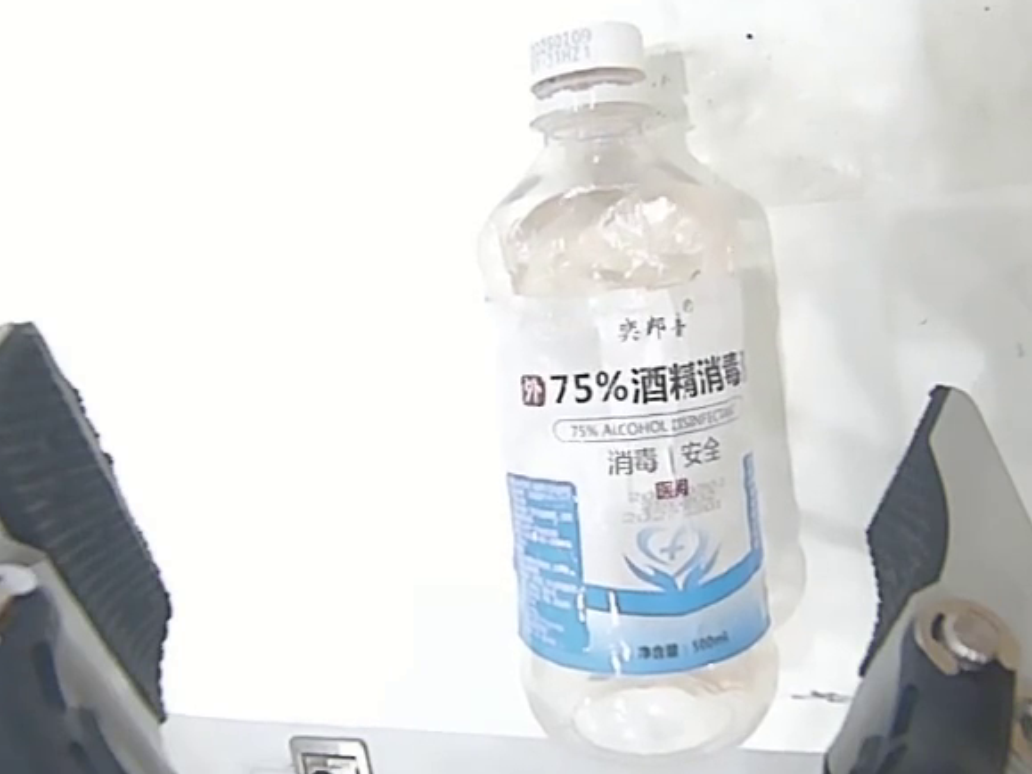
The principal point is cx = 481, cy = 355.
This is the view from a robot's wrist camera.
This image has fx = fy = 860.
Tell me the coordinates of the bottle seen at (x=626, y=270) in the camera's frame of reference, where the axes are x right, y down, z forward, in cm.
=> [2.9, -1.9, 19.1]
